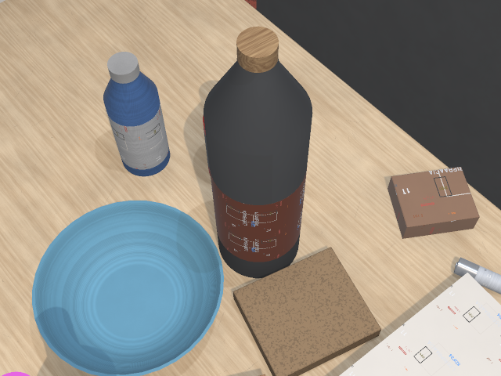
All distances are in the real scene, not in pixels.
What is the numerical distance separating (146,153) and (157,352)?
0.22 m

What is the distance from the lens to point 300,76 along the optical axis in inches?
34.56

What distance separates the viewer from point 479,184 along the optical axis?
1.17 m

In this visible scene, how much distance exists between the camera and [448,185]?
0.76 metres

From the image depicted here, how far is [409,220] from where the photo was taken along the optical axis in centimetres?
73.6

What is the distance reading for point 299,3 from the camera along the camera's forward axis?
1.27 meters

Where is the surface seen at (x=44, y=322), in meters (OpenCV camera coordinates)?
(-0.199, 0.130, 0.668)

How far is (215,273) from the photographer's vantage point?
69.5 centimetres

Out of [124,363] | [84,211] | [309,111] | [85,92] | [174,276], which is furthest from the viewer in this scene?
[85,92]

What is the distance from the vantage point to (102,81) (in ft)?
2.88

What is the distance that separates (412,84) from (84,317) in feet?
2.28

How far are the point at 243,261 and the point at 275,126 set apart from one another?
0.22m

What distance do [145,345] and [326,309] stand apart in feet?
0.60

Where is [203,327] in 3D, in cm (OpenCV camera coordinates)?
(-4.5, 13.4, 66.6)

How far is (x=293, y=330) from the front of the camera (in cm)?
68.2

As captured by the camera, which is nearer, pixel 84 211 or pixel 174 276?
pixel 174 276

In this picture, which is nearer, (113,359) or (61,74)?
(113,359)
